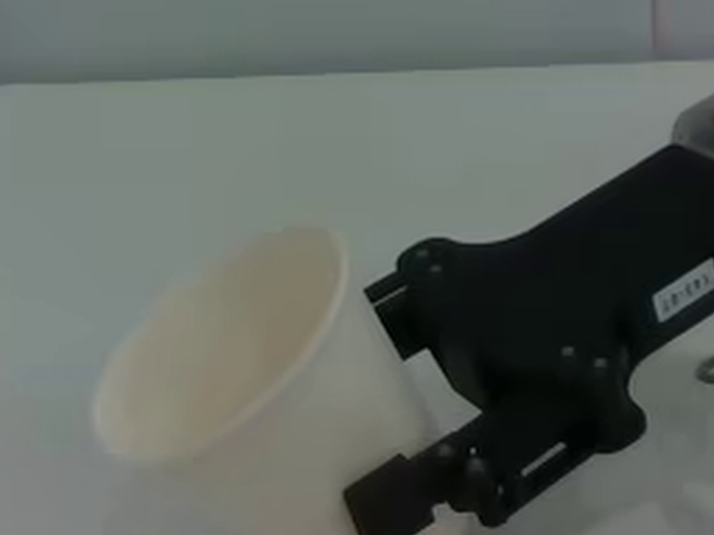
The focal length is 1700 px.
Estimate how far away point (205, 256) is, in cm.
70.2
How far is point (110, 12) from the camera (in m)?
0.933
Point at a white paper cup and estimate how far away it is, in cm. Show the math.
Location: (256, 407)
Edges: (185, 490), (407, 379)
Apparent size = sqrt((407 - 185)^2 + (490 - 379)^2) = 248 px
True size: about 6.3 cm
Depth = focal length * true size / apparent size = 1700 * 6.3 / 248 = 43.2 cm
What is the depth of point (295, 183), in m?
0.772
